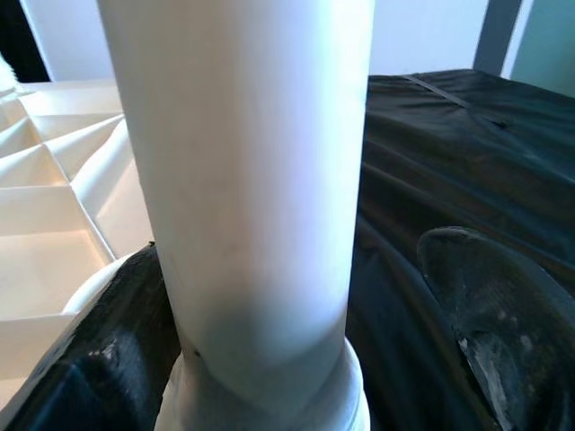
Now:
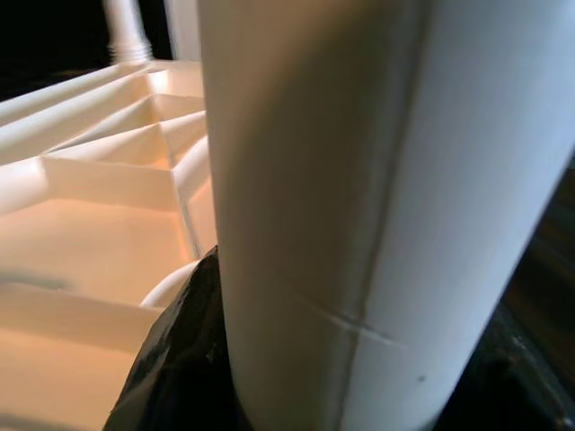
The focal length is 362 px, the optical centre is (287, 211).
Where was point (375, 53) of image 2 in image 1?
out of view
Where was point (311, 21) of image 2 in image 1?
out of view
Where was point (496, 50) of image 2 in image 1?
out of view
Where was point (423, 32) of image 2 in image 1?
out of view
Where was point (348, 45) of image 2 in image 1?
out of view
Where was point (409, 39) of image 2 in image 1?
out of view
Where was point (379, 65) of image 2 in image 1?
out of view
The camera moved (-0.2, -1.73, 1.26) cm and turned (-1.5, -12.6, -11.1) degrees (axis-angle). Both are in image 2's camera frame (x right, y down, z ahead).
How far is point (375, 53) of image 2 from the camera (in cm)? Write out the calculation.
In image 1: out of view, so can't triangulate
Depth by eye ≈ 3.9 cm
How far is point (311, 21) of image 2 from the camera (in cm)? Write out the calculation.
In image 1: out of view, so can't triangulate
Depth by eye ≈ 4.0 cm
